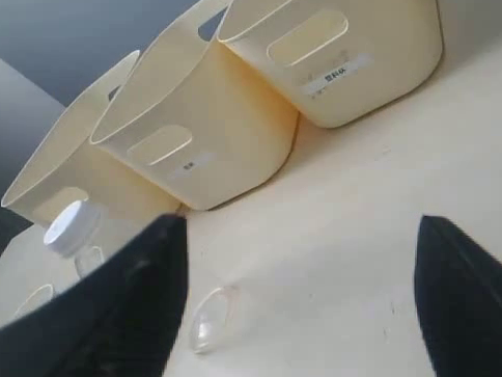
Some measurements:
**Question:** how far forward along the tool axis is the bottle located at (67,224) relative to the finger tips
**Answer:** about 0.206 m

**Question:** Could you tell me how far to the left or right the bottle located at (67,224) is from the fingers?
**Answer:** 0.161 m to the left

